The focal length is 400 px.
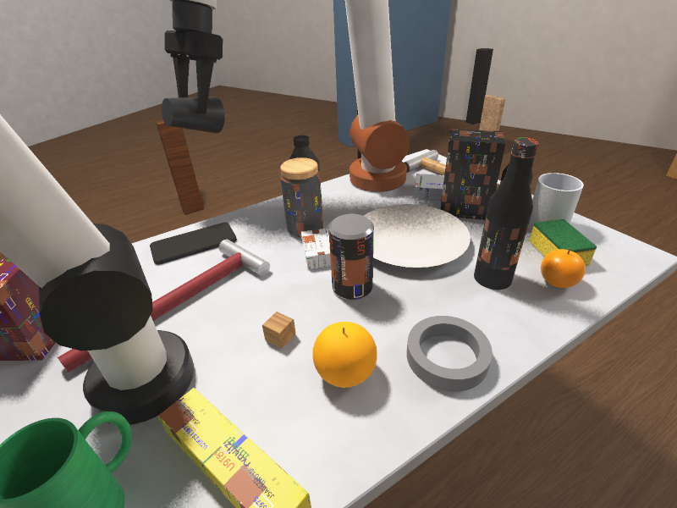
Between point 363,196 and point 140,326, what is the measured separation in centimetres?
59.3

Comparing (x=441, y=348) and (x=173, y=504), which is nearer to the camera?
(x=173, y=504)

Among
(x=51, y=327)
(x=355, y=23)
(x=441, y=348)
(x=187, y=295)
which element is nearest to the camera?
(x=51, y=327)

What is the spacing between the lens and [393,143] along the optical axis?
34.12 inches

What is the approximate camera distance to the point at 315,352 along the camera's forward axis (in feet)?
1.587

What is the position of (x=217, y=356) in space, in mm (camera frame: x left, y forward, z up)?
(165, 552, -140)

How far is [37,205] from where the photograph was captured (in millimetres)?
334

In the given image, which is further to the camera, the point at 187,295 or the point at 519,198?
the point at 187,295

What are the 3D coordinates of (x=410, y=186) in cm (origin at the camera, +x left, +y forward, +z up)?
(-16.6, 93.6, 15.6)

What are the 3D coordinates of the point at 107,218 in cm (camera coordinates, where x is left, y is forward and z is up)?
(126.6, 220.1, 19.2)

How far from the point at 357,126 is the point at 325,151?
2.016 meters

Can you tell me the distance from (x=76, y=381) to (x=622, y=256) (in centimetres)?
86.5

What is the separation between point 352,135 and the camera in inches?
36.55

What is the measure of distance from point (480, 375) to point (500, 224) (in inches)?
8.52

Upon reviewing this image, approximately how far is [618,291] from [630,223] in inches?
66.43

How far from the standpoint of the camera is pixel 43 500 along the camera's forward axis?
31.5 centimetres

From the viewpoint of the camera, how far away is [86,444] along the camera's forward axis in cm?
35.7

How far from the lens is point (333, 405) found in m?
0.485

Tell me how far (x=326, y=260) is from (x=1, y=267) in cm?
45.2

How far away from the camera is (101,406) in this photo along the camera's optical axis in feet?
1.497

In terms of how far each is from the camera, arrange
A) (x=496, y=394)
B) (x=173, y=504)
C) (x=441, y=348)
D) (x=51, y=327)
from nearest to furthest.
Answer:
(x=51, y=327) → (x=173, y=504) → (x=496, y=394) → (x=441, y=348)

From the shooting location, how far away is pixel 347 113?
9.116ft
